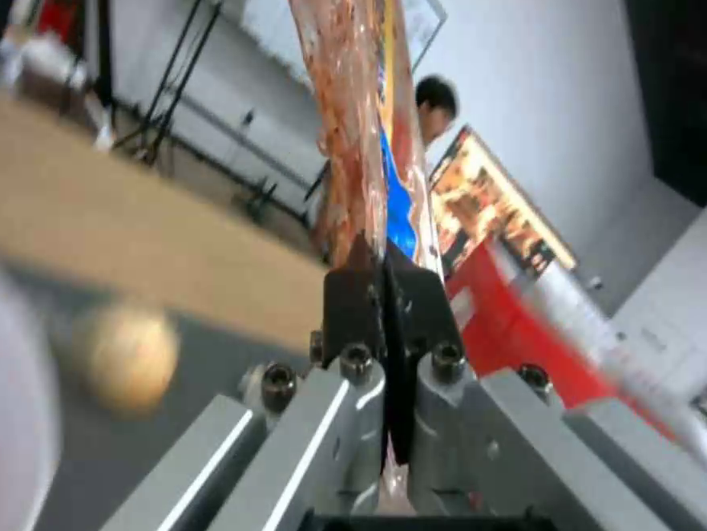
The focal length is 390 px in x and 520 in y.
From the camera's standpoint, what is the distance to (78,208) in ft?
1.648

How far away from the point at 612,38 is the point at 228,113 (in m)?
3.663

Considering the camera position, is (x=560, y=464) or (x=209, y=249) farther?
(x=209, y=249)

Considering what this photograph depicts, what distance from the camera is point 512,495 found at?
0.251 feet

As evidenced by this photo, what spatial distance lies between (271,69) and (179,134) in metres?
0.768

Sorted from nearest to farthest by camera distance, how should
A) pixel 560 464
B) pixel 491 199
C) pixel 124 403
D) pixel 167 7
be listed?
1. pixel 560 464
2. pixel 124 403
3. pixel 491 199
4. pixel 167 7

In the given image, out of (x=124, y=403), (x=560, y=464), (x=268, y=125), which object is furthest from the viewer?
(x=268, y=125)

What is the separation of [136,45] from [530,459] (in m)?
2.938

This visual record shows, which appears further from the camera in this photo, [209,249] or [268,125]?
[268,125]

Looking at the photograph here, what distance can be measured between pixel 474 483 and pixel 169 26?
2.906 metres

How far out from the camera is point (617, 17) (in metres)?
3.733

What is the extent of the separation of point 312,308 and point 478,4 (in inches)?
123.21

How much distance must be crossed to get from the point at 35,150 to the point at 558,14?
404.1 centimetres

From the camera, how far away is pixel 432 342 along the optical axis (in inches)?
4.11

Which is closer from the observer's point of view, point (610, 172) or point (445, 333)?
point (445, 333)

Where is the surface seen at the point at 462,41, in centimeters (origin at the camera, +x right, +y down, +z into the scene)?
(91.0, -140.2, 326.9)

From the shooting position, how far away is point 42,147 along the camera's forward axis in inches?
20.97

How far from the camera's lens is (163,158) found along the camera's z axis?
260.5cm

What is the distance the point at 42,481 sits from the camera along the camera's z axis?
0.582 feet

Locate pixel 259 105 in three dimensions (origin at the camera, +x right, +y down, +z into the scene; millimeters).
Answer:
(-727, -926, 2983)

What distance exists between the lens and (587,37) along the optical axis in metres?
3.710

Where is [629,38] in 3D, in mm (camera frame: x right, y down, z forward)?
(2723, -1677, 3898)

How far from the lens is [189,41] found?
2502 mm
